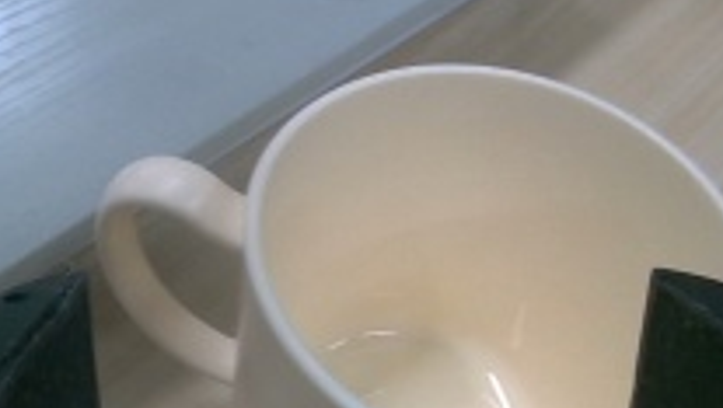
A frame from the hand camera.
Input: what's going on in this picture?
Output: a cream mug is seen close up from above on a light wood-look surface, with a pale bluish-grey surface behind it and dark gripper tips at the lower edges.
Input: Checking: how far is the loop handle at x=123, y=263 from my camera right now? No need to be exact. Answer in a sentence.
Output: The loop handle at x=123, y=263 has a depth from the camera of 16 centimetres.
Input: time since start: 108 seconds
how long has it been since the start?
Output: it's been 108 seconds since the start.
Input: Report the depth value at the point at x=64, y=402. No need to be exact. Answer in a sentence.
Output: Seen from the camera, the point at x=64, y=402 lies at a depth of 8 centimetres.
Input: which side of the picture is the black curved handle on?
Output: the curved handle is on the left, but it's cream rather than black.
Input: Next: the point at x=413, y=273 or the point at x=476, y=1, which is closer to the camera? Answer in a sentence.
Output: Depth-wise, of the point at x=413, y=273 and the point at x=476, y=1, the nearer is the point at x=413, y=273.
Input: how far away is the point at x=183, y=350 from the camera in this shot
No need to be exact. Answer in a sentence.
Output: The z-distance from the camera to the point at x=183, y=350 is 18 centimetres.
